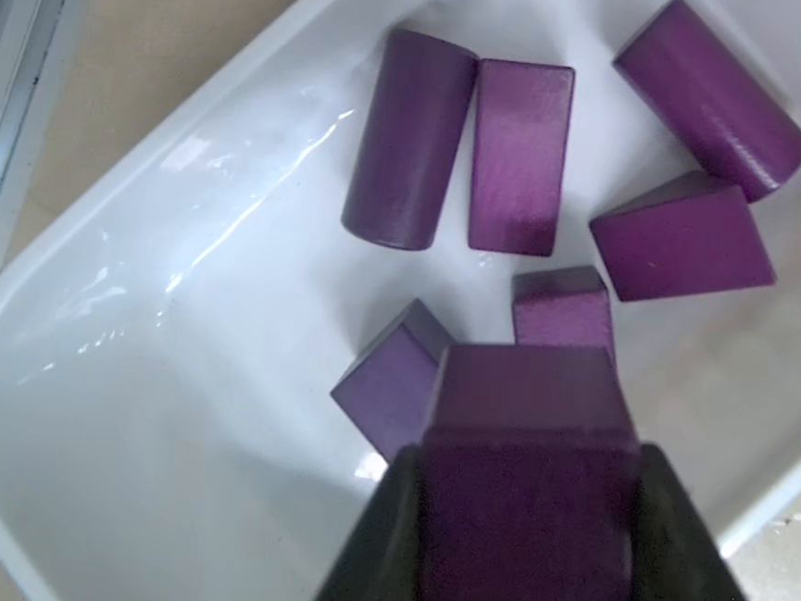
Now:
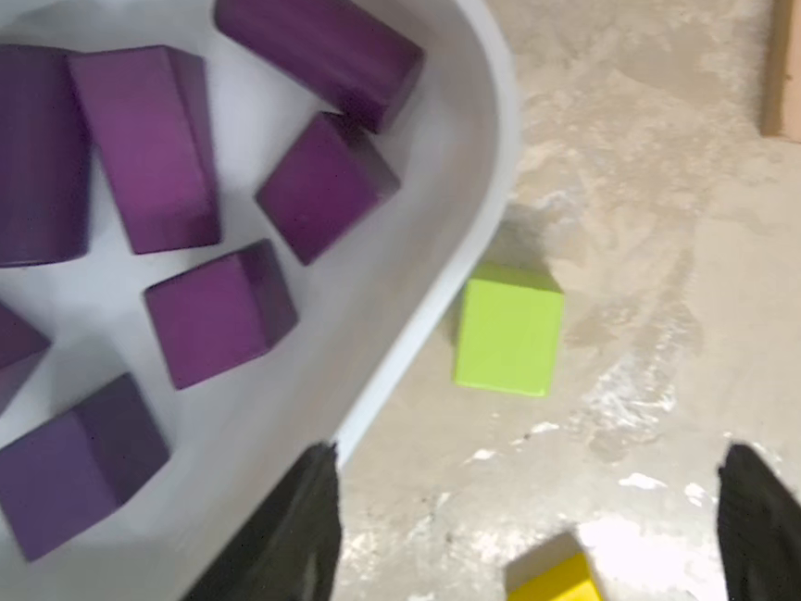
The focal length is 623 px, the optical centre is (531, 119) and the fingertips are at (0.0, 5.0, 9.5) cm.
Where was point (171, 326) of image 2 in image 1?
[531, 336]
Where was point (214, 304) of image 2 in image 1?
[574, 328]
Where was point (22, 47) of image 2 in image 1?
[435, 40]
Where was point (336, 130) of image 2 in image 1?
[744, 205]
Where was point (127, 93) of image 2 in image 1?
[522, 105]
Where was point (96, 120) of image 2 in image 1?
[484, 123]
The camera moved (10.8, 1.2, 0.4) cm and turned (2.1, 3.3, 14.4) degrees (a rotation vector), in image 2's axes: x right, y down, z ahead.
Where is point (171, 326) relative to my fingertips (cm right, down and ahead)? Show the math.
Same point in image 1: (531, 336)
Lens distortion: small
Corrected for the turn = (531, 336) rotated by (-2.1, -3.3, -14.4) degrees = (553, 359)
Disparity in x = 553 − 171 = 382 px
Pixels from centre = 553 − 531 = 22 px
Depth = (focal length × move right − pixels from centre × move ahead) / disparity = (623 × 10.8 − 22 × 0.4) / 382 = (6728.4 − 8.8) / 382 = 6719.6 / 382 = 17.6 cm
Right of the camera ≈ -10.2 cm
Down from the camera ≈ 5.5 cm
From the fingertips = (right, down, depth) − fingertips = (-10.2, 5.5, 17.6) − (0.0, 5.0, 9.5) = (-10.2, 0.5, 8.1) cm
Would the fingertips close on that exact spot? no
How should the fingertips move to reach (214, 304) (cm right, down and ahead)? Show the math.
Same point in image 1: (574, 328)
Lens distortion: small
Corrected for the turn = (574, 328) rotated by (-2.1, -3.3, -14.4) degrees = (593, 339)
Disparity in x = 593 − 214 = 379 px
Pixels from centre = 593 − 531 = 62 px
Depth = (focal length × move right − pixels from centre × move ahead) / disparity = (623 × 10.8 − 62 × 0.4) / 379 = (6728.4 − 24.8) / 379 = 6703.6 / 379 = 17.7 cm
Right of the camera ≈ -9.0 cm
Down from the camera ≈ 4.9 cm
From the fingertips = (right, down, depth) − fingertips = (-9.0, 4.9, 17.7) − (0.0, 5.0, 9.5) = (-9.0, -0.1, 8.2) cm
Would the fingertips close on that exact spot? no
